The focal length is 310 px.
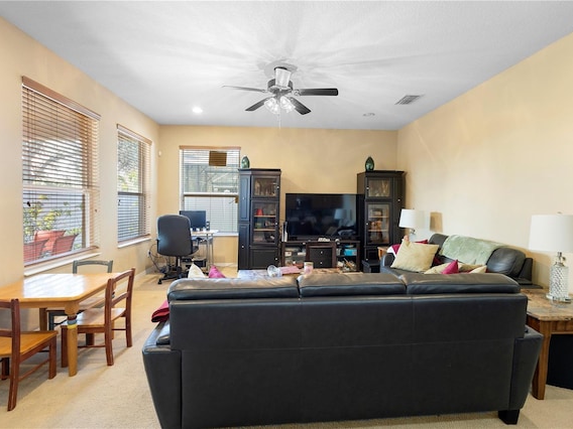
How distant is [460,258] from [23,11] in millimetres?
4664

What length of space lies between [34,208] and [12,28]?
5.12 feet

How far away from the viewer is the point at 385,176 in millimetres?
5564

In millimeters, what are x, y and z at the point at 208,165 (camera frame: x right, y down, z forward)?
(-1526, -957, 5976)

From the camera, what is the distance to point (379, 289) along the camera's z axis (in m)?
1.68

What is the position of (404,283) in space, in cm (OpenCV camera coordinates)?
(67, 39, 172)

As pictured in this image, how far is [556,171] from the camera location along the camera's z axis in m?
2.70

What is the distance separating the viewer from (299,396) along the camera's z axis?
1651 mm

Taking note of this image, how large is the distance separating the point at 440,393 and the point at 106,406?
2058 millimetres

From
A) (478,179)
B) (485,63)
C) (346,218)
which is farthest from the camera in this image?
(346,218)

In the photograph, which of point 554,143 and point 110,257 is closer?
point 554,143

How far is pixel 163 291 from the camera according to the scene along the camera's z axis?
14.6 ft

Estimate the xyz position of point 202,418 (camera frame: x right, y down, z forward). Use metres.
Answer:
(-0.45, 1.09, 1.63)

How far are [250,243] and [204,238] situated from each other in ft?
3.25

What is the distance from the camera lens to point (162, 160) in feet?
19.2

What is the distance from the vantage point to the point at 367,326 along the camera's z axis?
1.63m

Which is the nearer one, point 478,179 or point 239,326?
point 239,326

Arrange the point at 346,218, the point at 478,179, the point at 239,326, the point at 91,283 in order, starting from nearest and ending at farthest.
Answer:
the point at 239,326 < the point at 91,283 < the point at 478,179 < the point at 346,218

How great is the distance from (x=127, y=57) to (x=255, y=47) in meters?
1.36

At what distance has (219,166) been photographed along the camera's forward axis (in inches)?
235

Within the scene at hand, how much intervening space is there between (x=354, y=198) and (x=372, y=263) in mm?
1377

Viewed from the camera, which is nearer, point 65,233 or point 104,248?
point 65,233

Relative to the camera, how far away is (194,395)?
1.60 metres
